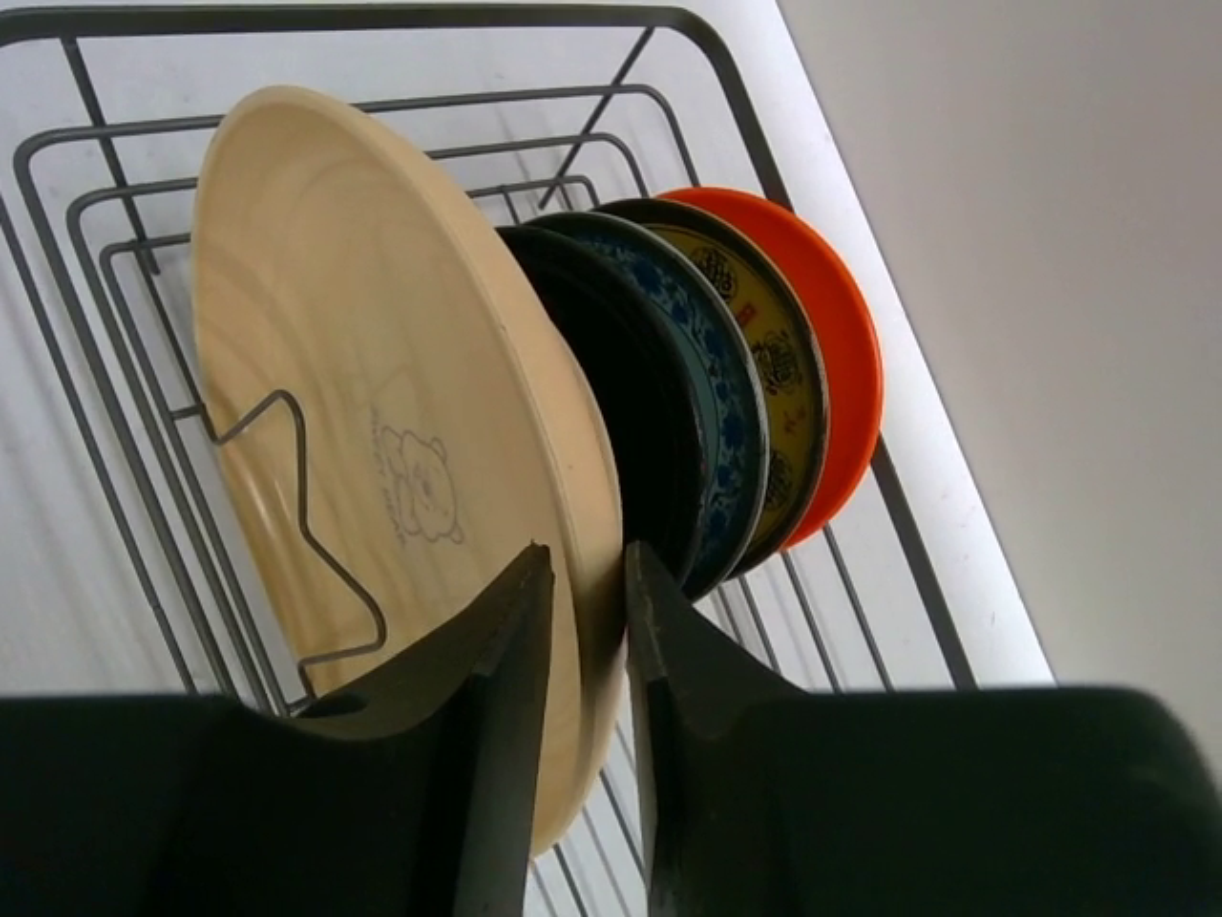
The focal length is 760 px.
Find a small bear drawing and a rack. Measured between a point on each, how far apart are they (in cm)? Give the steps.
Small bear drawing: at (426, 501), depth ≈ 20.0 cm
Rack: at (117, 344), depth ≈ 27.3 cm
Gap across the image ≈ 14.3 cm
Depth gap = 27.3 - 20.0 = 7.3 cm
Straight-line distance = sqrt(gap across the image^2 + depth gap^2) = sqrt(14.3^2 + 7.3^2) = 16.1 cm
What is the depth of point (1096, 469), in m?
0.445
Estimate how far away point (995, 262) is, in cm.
44.5
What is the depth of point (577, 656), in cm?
14.1
